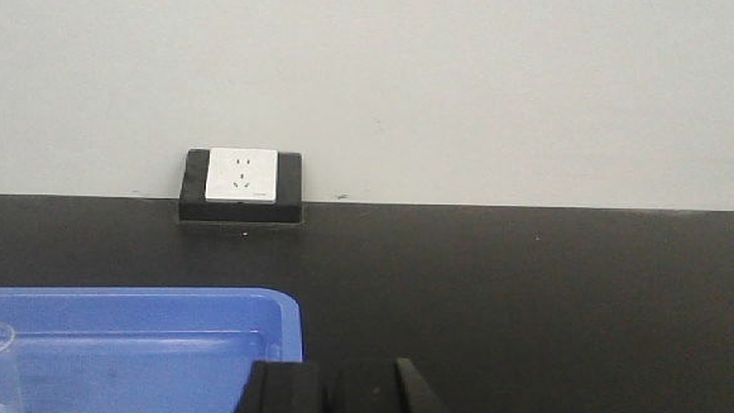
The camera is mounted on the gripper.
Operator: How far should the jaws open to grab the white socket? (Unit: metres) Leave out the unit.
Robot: 0.088
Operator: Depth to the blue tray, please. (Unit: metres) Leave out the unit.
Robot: 0.499
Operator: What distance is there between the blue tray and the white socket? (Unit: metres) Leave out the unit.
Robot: 0.315
